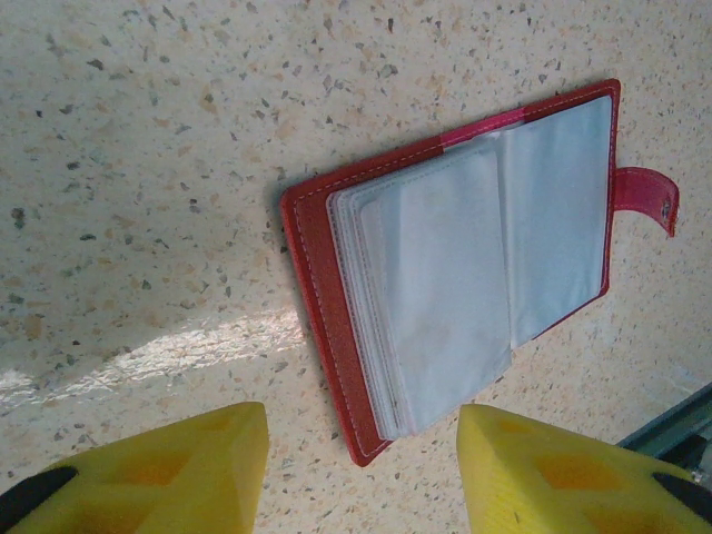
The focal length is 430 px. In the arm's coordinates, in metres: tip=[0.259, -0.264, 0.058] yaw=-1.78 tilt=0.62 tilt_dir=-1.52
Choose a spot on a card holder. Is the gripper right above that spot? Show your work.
Card holder: at (315, 278)
Going straight down, the gripper lands at: (273, 339)
Offset right in the image ~ 0.011 m
Offset up in the image ~ 0.020 m
Image right, in the arm's axes = (cos(yaw), sin(yaw)) = (cos(-1.78), sin(-1.78)) = (-0.208, -0.978)
Image up, in the arm's axes = (-sin(yaw), cos(yaw)) = (0.978, -0.208)
Move = offset right * image right + offset up * image up = 0.011 * (-0.208, -0.978) + 0.020 * (0.978, -0.208) = (0.017, -0.015) m
Target = tip + move = (0.259, -0.264) + (0.017, -0.015) = (0.276, -0.279) m
Length of the move = sqrt(0.017**2 + (-0.015)**2) = 0.023 m
Lined up (within 0.02 m)? 0.023 >= 0.02, so no
